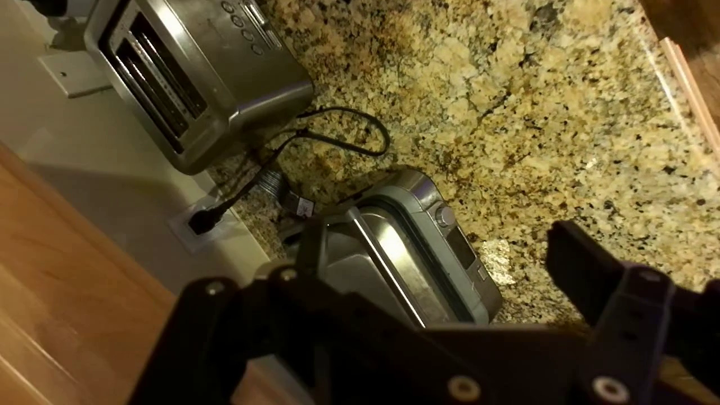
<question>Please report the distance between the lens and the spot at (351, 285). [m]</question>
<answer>about 0.638 m</answer>
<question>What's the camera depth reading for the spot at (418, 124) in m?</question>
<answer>about 0.639 m</answer>
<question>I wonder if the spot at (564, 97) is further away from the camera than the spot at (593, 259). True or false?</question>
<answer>true</answer>
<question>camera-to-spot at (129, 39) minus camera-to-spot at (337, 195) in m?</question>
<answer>about -0.201 m</answer>
